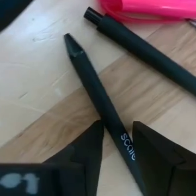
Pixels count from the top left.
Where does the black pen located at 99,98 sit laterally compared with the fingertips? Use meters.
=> Left by 0.011m
